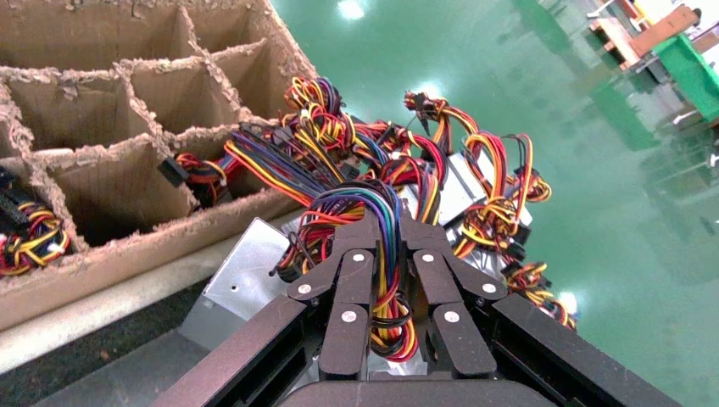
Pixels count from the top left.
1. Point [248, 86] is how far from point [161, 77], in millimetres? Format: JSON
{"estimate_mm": 130}
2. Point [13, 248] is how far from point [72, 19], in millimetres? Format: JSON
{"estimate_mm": 248}
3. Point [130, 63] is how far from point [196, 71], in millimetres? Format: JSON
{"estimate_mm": 66}
